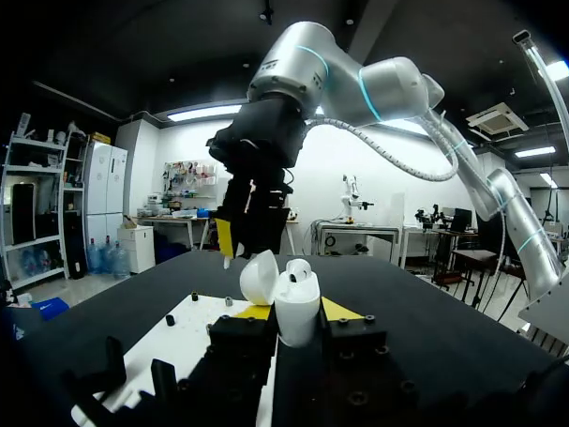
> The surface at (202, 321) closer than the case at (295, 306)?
No.
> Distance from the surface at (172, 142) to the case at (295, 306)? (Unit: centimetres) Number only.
411.1
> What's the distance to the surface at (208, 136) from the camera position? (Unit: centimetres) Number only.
319.2
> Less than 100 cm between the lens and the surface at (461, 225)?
No.
